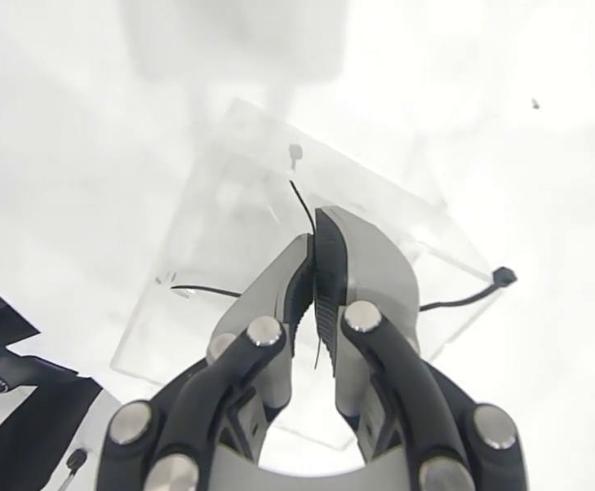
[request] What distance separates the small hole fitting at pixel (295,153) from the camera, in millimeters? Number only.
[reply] 131
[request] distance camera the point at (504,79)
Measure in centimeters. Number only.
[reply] 11.3
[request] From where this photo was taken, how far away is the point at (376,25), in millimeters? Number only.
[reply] 108
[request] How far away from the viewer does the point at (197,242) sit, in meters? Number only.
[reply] 0.154
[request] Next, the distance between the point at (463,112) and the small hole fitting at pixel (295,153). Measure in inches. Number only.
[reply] 2.4
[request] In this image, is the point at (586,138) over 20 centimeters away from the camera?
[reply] no
